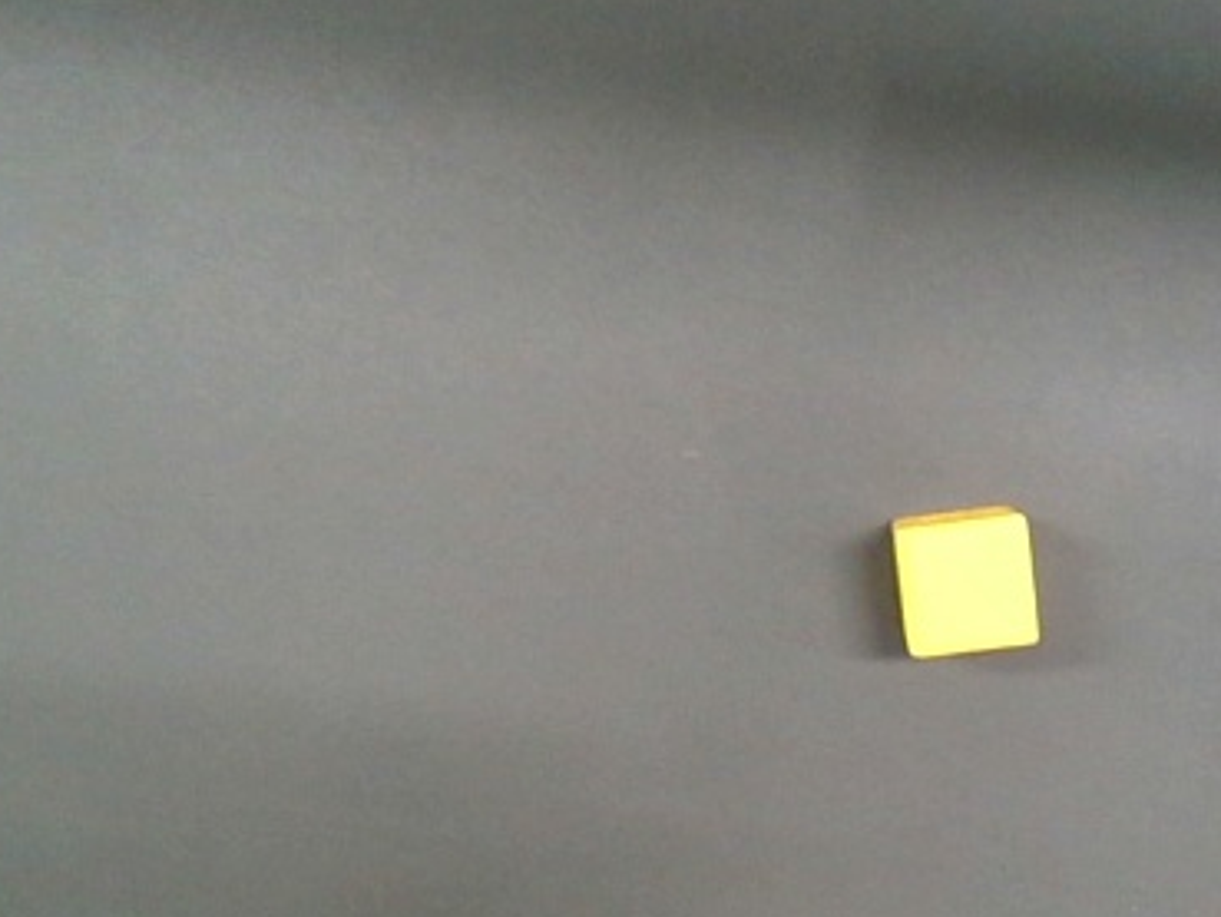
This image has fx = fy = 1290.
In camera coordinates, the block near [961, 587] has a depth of 49.2 cm.
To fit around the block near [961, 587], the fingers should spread 5.3 cm.
